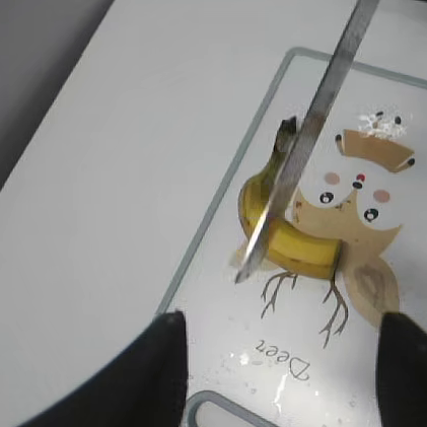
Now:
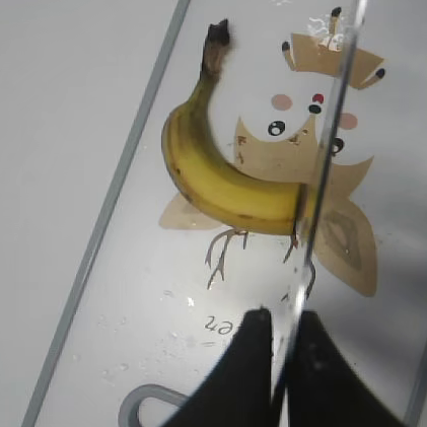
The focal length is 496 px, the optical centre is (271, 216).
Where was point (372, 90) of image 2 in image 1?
[404, 174]
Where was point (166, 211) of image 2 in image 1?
[236, 253]
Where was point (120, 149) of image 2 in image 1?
[206, 205]
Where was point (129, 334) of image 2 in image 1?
[196, 348]
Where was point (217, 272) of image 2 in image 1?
[270, 305]
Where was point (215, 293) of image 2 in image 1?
[266, 322]
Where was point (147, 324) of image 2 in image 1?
[211, 341]
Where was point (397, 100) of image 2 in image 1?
[423, 183]
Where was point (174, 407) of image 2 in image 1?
on the gripper
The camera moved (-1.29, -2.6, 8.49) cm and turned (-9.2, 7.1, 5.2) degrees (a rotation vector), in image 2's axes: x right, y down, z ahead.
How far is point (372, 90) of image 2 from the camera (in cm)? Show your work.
Same point in image 1: (404, 174)
Lens distortion: small
Corrected for the turn = (404, 174) rotated by (9.2, -7.1, -5.2) degrees = (335, 85)
Parallax in x = 335 - 372 = -37 px
Pixels from centre = 335 - 271 = 64 px
Depth = (focal length · move right - pixels from centre · move ahead) / parallax = (496 · (-1.29) - 64 · 8.49) / (-37) = (-639.84 - 543.36) / (-37) = -1183.2 / (-37) = 32.0 cm
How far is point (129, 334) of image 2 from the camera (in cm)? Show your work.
Same point in image 1: (196, 348)
Lens distortion: small
Corrected for the turn = (196, 348) rotated by (9.2, -7.1, -5.2) degrees = (144, 277)
Parallax in y = 277 - 334 = -57 px
Pixels from centre = 277 - 216 = 61 px
Depth = (focal length · move down - pixels from centre · move ahead) / parallax = (496 · (-2.6) - 61 · 8.49) / (-57) = (-1289.6 - 517.89) / (-57) = -1807.49 / (-57) = 31.7 cm
